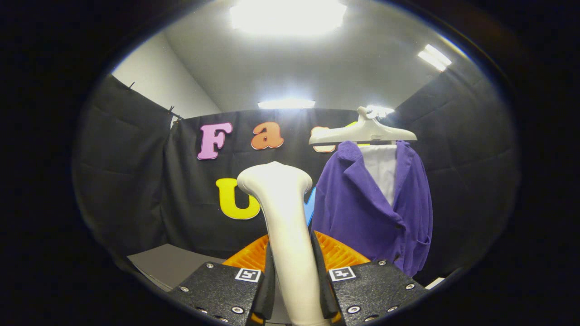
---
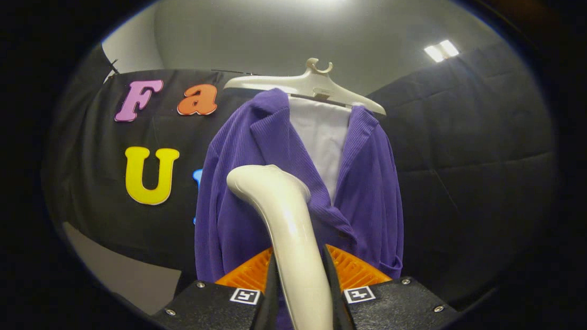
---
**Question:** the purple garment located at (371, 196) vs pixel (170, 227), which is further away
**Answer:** pixel (170, 227)

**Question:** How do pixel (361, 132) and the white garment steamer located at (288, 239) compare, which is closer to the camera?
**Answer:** white garment steamer located at (288, 239)

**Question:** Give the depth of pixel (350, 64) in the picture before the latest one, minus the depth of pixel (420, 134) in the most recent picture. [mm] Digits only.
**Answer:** 872

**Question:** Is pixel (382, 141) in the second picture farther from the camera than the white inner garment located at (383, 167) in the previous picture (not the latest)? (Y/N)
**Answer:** N

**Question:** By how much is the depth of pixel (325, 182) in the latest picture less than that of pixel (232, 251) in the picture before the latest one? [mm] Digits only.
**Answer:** 493

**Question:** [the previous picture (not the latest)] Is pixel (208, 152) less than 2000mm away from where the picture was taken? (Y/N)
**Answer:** Y

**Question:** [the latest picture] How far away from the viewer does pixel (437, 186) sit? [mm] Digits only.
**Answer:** 530

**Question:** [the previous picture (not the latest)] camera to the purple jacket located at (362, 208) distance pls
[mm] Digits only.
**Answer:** 324

